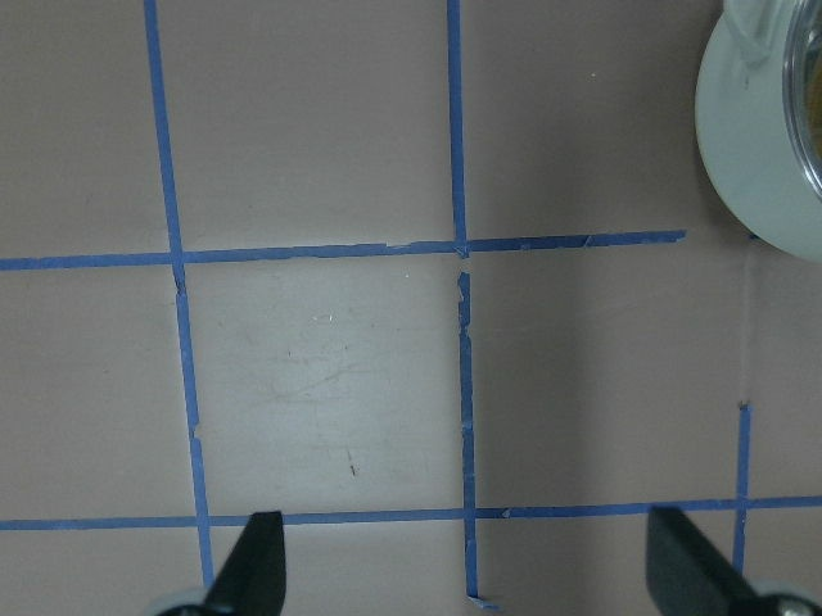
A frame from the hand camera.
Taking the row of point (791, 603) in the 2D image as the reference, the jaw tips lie above it.
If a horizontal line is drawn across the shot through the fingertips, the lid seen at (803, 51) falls above it.
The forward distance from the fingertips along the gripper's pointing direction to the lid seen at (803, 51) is 20.5cm.
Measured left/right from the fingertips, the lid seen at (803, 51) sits 21.6cm to the right.
